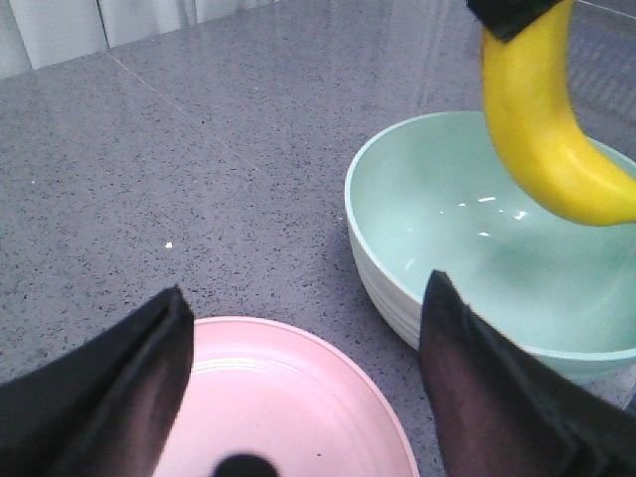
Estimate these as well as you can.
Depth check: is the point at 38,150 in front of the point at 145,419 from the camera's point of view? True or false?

false

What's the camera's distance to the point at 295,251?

~0.371 m

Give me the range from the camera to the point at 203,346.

~0.291 m

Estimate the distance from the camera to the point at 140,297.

~0.336 m

